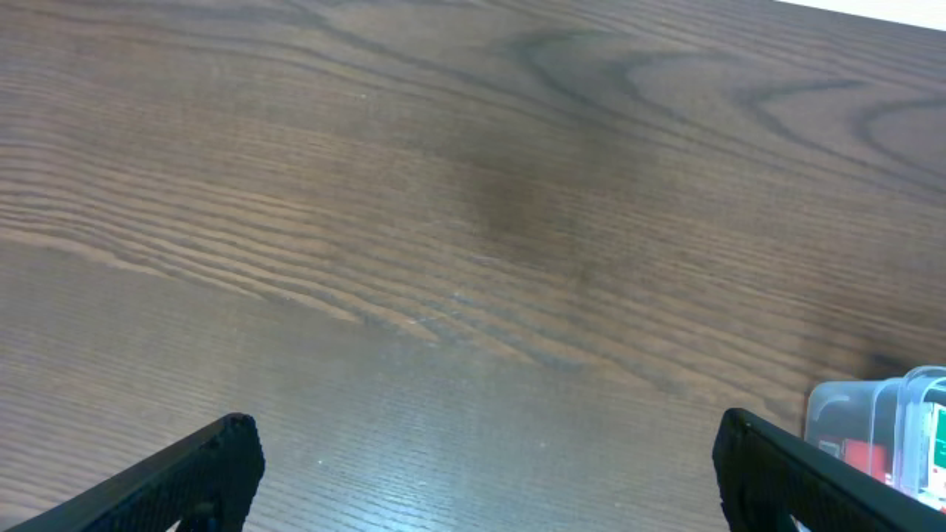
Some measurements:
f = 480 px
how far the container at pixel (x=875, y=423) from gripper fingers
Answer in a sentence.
The gap between the jaw tips and the container at pixel (x=875, y=423) is about 32.7 cm.
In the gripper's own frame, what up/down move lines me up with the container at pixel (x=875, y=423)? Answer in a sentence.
The gripper's vertical error to the container at pixel (x=875, y=423), expressed in its own frame, is 14.6 cm down.
